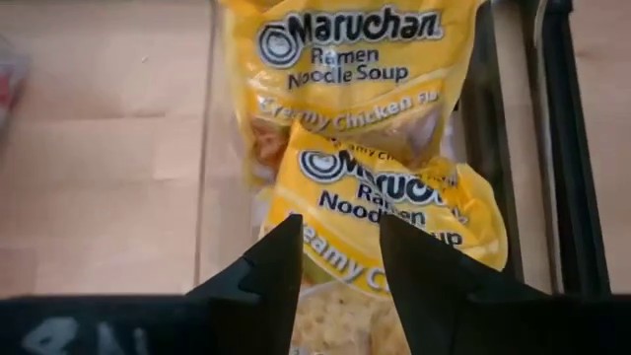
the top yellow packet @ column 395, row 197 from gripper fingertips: 2 inches
